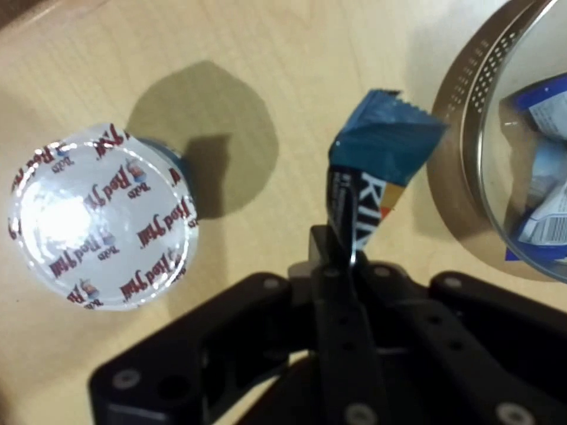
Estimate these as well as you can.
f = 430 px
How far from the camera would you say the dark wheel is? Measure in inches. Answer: no dark wheel visible
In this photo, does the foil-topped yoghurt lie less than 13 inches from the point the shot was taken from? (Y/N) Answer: Y
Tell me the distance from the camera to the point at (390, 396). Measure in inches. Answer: 3.3 inches
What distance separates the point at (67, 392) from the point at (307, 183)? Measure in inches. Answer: 10.2 inches
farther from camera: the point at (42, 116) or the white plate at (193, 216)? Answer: white plate not found
